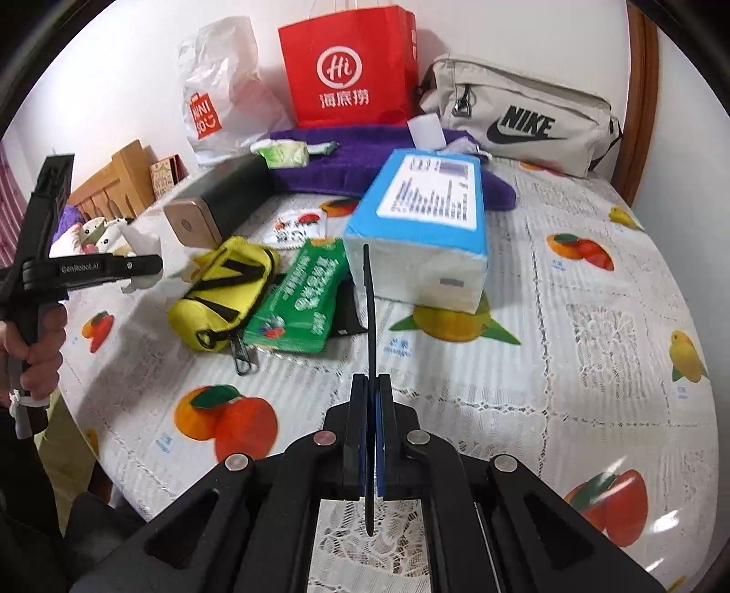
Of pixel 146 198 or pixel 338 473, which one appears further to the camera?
pixel 146 198

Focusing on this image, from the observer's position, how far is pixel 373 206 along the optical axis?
0.18 metres

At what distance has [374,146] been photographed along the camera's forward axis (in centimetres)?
42.1

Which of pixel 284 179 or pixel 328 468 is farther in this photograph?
pixel 284 179

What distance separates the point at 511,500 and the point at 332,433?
5.5 centimetres

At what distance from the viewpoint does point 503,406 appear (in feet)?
0.46

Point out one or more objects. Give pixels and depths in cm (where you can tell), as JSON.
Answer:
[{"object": "thin black strap", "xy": [370, 297]}, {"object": "green packet", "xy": [301, 292], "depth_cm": 19.2}]

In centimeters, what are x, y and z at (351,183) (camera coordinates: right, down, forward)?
(-2.3, -14.4, 29.8)

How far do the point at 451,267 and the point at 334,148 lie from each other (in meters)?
0.38

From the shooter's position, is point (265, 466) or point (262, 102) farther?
point (262, 102)

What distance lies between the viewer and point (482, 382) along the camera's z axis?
0.504 ft

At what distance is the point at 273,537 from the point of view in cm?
4.1

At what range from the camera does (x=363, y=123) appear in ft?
1.42

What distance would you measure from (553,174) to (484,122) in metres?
0.14

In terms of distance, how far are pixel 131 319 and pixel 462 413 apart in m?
0.32

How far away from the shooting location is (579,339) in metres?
0.16

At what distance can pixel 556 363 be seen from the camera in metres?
0.15

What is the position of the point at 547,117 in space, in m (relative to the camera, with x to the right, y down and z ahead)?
(0.283, -0.310, 0.305)
